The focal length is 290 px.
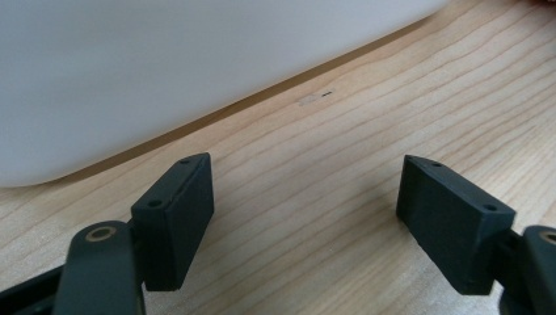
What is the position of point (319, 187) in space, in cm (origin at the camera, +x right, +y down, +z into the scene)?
(1.6, 1.1, 10.9)

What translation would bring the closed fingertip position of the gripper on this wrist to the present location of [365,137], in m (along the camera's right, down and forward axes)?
(0.027, -0.016, 0.007)

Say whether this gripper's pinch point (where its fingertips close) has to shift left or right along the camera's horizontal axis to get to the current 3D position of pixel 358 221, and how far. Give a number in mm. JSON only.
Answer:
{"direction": "right", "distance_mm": 20}

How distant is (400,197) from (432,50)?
92 millimetres

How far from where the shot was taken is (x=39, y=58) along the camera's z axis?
0.220ft

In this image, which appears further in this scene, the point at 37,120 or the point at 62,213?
the point at 62,213

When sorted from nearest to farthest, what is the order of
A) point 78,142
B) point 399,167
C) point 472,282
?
1. point 472,282
2. point 78,142
3. point 399,167

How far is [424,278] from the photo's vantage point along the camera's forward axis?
0.093m

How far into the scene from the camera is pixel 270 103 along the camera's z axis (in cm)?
12.9

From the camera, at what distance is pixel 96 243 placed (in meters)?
0.057

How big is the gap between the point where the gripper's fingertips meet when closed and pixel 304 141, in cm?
1.6

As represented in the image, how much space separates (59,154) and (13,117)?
19 millimetres

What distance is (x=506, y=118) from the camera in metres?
0.126

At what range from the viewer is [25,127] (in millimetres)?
80

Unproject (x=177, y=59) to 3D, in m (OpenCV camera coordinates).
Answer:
(-0.031, -0.030, 0.087)

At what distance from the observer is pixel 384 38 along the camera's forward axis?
0.151 m

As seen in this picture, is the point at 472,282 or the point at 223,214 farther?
the point at 223,214

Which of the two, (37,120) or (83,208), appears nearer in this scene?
(37,120)

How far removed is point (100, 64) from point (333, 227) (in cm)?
8.8

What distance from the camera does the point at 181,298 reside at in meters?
0.091

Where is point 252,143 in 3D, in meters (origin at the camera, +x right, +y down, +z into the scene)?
(-0.011, -0.006, 0.119)

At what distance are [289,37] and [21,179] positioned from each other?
4.05 inches

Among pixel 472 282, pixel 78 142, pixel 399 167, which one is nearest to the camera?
pixel 472 282

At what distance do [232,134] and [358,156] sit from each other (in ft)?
0.174

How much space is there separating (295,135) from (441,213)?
2.53 inches

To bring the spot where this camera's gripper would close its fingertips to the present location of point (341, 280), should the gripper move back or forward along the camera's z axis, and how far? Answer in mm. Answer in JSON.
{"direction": "back", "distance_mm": 20}

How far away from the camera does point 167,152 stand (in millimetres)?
117
